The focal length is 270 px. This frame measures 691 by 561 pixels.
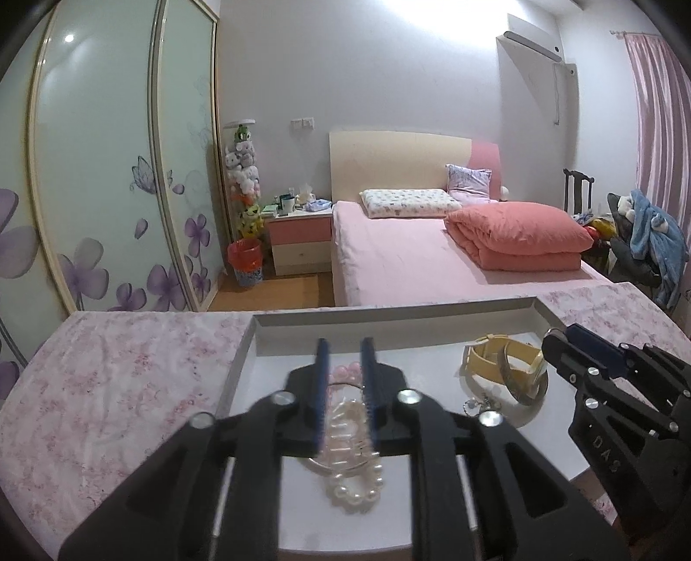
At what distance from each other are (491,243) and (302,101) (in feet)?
5.516

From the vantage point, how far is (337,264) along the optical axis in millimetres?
1375

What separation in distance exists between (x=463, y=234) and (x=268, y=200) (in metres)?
1.501

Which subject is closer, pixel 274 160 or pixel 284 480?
pixel 284 480

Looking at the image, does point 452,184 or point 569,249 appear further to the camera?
point 452,184

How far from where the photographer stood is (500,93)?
5.488ft

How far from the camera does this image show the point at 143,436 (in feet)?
0.494

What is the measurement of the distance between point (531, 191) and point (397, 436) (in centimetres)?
292.1

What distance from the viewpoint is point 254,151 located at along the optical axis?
1729mm

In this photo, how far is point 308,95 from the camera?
5.502 ft

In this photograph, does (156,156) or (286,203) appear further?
(286,203)

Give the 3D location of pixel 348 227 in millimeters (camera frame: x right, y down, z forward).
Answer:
(20, -310, 1531)

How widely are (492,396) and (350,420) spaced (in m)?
0.125

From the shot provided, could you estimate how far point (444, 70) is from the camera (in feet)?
5.239

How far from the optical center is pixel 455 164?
6.285 feet

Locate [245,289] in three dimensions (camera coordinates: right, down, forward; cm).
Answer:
(-71.2, 6.2, 182.4)

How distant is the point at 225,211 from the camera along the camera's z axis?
194.7cm
